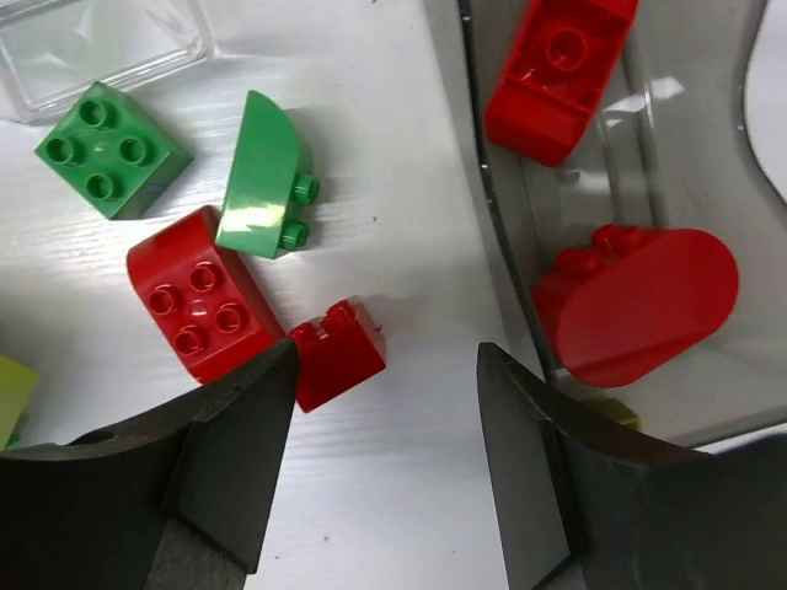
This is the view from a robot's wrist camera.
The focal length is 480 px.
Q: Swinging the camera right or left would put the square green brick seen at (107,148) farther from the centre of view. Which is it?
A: right
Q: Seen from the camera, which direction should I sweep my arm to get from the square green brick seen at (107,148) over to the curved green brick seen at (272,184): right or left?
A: right
